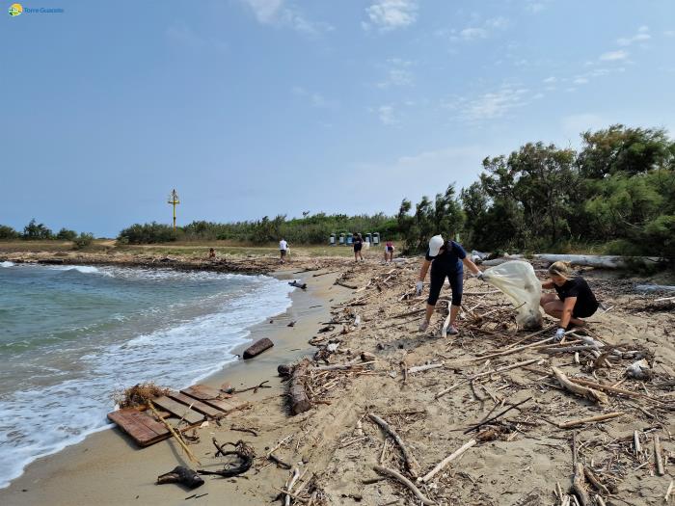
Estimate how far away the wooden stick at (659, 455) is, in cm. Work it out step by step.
Edge pixels: (656, 434), (661, 475)
Real size: about 32.0 cm
Size in the image = sqrt((661 - 656)^2 + (475 - 434)^2) = 41 px
Focal length: about 430 px
Depth = focal length * real size / size in the image = 430 * 32.0 / 41 = 335.6 cm
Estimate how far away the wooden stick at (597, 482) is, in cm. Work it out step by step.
Edge pixels: (583, 467), (609, 494)
Real size: about 27.4 cm
Size in the image = sqrt((609 - 583)^2 + (494 - 467)^2) = 37 px
Depth = focal length * real size / size in the image = 430 * 27.4 / 37 = 318.4 cm
